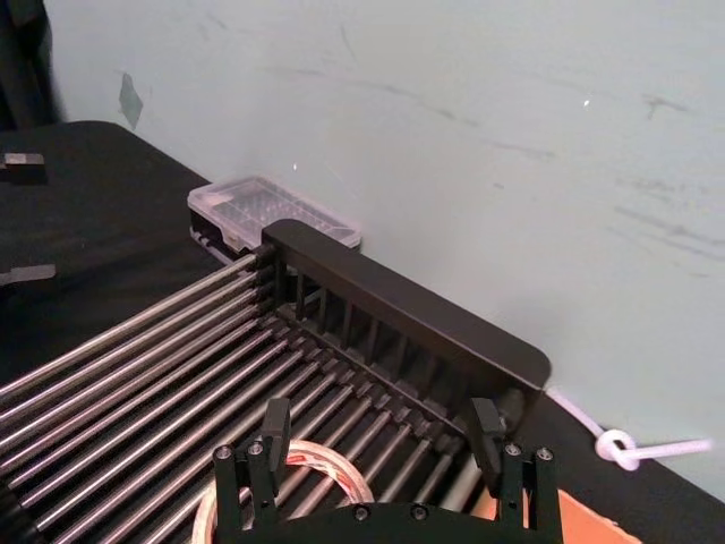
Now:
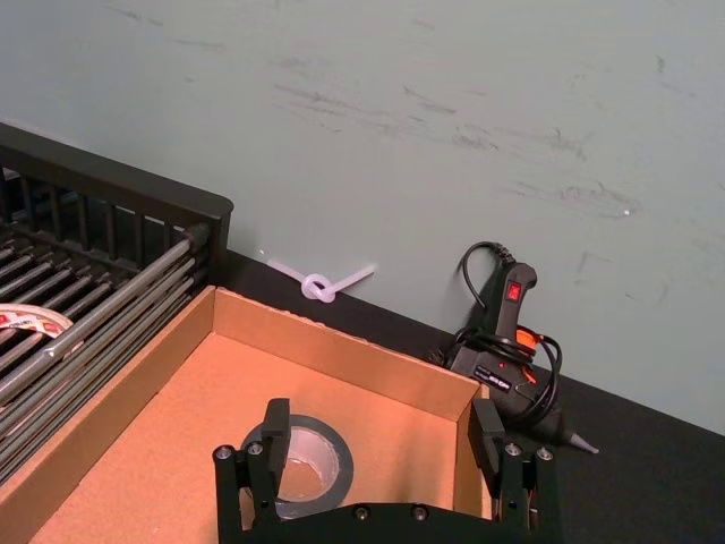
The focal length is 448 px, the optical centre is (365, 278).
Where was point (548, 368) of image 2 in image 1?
out of view
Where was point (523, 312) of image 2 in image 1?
out of view
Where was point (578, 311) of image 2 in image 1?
out of view
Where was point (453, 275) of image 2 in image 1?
out of view
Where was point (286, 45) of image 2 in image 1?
[648, 164]
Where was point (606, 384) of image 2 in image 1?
out of view
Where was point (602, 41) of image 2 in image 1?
out of view
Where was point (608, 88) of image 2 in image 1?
out of view
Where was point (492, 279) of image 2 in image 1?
out of view
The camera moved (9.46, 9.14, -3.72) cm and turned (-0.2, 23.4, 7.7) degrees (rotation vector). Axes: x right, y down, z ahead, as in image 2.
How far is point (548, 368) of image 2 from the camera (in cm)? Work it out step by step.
Same point in image 1: out of view, so can't triangulate
Depth by eye ≈ 38.2 cm
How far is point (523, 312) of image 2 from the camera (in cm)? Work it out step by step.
Same point in image 1: out of view, so can't triangulate
Depth by eye ≈ 36.2 cm
